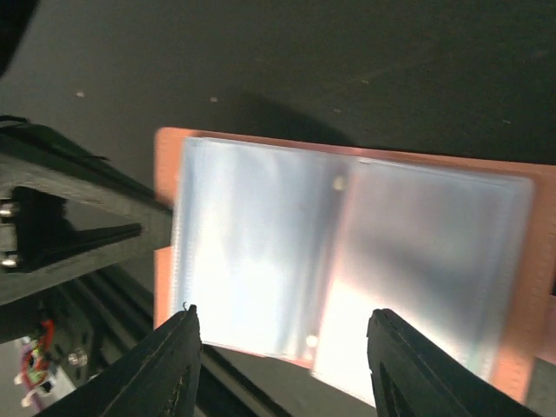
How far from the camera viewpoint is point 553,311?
0.108 metres

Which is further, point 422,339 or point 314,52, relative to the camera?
point 314,52

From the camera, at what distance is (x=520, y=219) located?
4.23 inches

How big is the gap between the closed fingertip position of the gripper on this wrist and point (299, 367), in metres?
0.084

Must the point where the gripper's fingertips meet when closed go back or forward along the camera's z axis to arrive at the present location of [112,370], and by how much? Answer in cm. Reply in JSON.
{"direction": "back", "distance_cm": 3.4}

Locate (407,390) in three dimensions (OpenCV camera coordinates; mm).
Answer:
(27, 36, 68)

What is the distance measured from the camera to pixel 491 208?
111 mm

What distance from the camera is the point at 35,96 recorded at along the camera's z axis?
330 millimetres

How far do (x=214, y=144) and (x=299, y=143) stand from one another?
3.6 cm

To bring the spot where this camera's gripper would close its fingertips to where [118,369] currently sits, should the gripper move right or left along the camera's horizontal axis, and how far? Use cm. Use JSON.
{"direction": "left", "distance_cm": 3.1}

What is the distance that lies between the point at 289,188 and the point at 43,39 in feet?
1.044

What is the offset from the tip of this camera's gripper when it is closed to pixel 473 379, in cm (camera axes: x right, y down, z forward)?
(3.1, -0.5, -3.9)

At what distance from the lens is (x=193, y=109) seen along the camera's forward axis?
0.201 metres

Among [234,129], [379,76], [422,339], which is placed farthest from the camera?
[234,129]

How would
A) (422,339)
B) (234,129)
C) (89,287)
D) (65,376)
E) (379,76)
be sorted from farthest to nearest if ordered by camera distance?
(65,376), (89,287), (234,129), (379,76), (422,339)

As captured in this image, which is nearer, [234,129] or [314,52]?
[314,52]

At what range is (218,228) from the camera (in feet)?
0.480

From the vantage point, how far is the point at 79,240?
0.505 ft

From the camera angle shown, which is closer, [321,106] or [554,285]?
[554,285]

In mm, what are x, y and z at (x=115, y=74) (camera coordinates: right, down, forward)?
(-116, -99, 247)

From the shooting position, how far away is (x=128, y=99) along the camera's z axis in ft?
0.785

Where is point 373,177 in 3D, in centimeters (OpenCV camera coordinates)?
(3.8, -1.2, 13.0)

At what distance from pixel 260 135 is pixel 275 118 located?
0.012 metres

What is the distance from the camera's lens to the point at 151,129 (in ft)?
0.740

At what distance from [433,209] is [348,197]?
3.1 centimetres

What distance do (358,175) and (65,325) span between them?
0.281 m

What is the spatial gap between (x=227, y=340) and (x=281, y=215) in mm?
64
